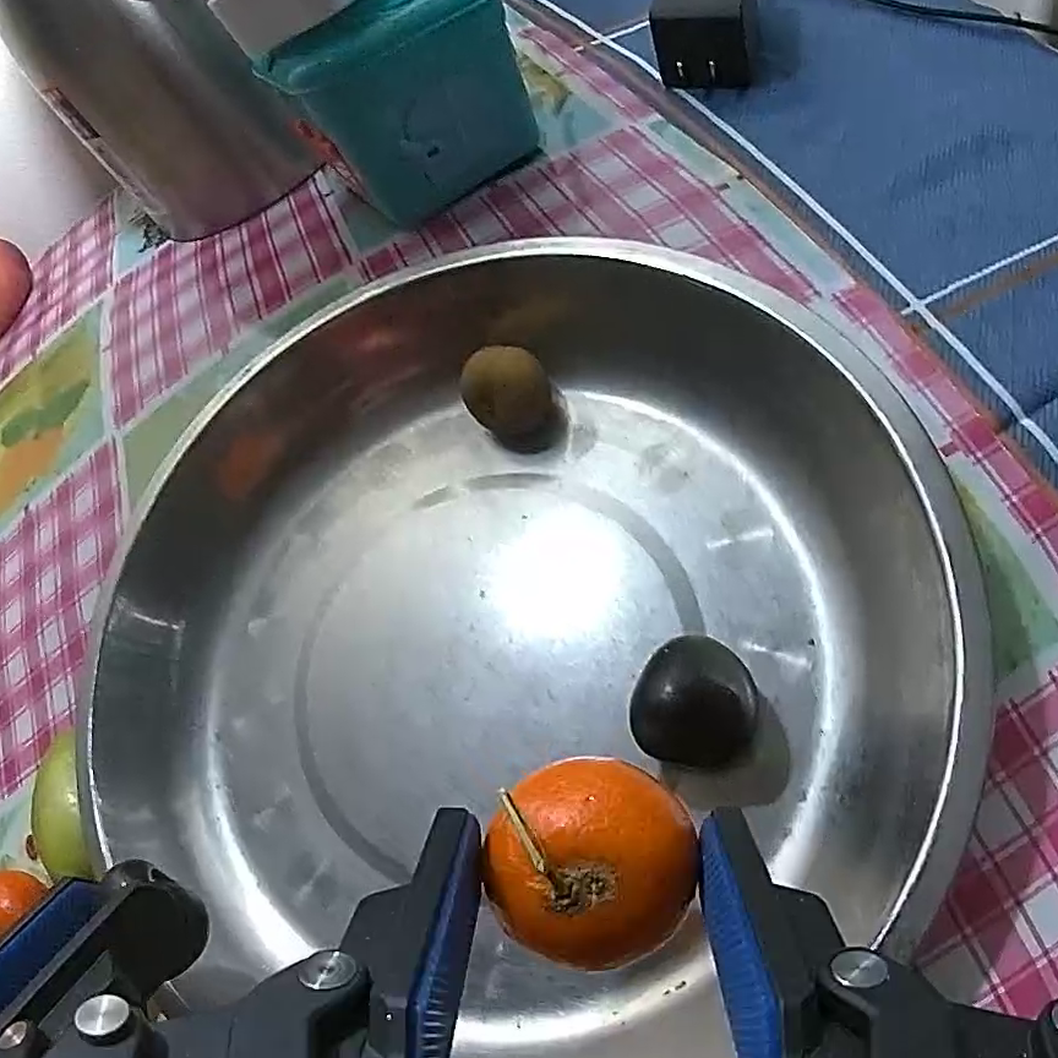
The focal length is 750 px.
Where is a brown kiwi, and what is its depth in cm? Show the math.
Pixel: (507, 393)
Opposite edges: (469, 410), (545, 372)
Size in the image = sqrt((545 - 469)**2 + (410 - 372)**2) = 85 px
True size ~ 2.3 cm
Distance = focal length * true size / size in the image = 750 * 2.3 / 85 = 20.3 cm
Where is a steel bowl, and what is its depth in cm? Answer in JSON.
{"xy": [942, 532], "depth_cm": 14.0}
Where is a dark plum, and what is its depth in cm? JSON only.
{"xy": [691, 703], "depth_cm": 15.4}
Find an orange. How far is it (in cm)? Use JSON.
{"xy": [593, 865], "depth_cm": 11.1}
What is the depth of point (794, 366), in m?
0.167
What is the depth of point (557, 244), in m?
0.187
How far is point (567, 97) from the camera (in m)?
0.263
